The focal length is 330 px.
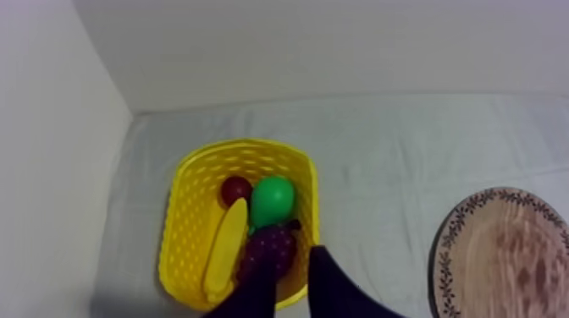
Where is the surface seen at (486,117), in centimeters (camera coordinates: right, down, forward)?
(40.9, -9.0, 56.7)

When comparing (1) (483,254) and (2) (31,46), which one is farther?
(1) (483,254)

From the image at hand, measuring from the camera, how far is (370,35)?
50.1cm

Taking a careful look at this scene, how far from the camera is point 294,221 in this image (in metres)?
0.450

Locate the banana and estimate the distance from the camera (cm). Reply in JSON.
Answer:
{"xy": [225, 251], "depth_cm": 43.9}

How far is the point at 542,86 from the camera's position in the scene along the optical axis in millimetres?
564

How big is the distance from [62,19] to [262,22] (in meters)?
0.330

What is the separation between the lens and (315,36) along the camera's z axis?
1.666 feet

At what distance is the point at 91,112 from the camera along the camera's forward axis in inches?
18.97

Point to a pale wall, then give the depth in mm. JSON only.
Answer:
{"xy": [52, 169], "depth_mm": 383}

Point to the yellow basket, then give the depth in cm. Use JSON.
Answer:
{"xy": [188, 211], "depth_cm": 43.3}

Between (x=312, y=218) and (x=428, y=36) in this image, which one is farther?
(x=428, y=36)

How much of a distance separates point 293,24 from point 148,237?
41.8 centimetres

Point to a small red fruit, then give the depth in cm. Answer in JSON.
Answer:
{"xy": [235, 188], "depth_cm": 48.2}

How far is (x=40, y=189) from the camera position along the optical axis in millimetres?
356

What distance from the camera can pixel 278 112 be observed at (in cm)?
61.4

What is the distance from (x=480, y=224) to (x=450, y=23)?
33.8 cm

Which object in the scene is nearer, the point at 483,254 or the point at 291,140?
the point at 483,254

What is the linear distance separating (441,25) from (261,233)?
1.458ft

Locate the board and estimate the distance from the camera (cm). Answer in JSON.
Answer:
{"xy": [508, 254], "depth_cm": 42.0}

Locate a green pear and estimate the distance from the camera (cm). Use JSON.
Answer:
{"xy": [272, 199], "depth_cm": 45.1}

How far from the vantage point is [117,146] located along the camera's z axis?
567mm

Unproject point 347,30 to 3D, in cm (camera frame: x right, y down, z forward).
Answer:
(10.3, -21.3, 49.7)
